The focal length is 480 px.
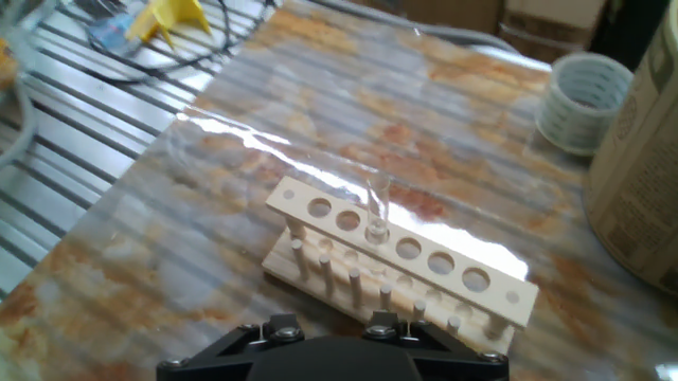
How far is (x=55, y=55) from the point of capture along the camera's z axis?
0.699 metres

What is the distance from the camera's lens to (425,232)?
501 mm

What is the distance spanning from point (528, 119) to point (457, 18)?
139.0cm

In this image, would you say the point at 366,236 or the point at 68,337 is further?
the point at 68,337

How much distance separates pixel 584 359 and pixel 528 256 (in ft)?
0.339

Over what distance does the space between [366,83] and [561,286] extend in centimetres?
34.1

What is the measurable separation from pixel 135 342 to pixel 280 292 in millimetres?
140

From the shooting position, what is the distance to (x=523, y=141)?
56.3cm

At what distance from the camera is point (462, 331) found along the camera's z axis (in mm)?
425

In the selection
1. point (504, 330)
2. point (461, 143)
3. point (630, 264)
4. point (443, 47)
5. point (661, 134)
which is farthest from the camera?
point (443, 47)

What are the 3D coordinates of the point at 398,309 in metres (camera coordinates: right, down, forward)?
(0.052, 0.113, 0.439)

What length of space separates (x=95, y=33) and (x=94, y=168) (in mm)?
255

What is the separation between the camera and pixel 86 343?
0.451 metres

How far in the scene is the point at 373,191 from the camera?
35.5cm

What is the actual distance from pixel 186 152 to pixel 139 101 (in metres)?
0.122

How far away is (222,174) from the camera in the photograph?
559 mm

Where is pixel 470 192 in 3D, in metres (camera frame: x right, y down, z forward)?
(0.142, 0.007, 0.527)

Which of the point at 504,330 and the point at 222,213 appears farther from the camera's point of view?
the point at 222,213

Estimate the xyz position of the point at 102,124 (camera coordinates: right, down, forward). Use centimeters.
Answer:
(-30.7, -7.9, 61.6)

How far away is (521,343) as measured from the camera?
0.429 metres

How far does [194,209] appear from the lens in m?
0.533

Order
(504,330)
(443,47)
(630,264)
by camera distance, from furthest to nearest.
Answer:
(443,47)
(630,264)
(504,330)
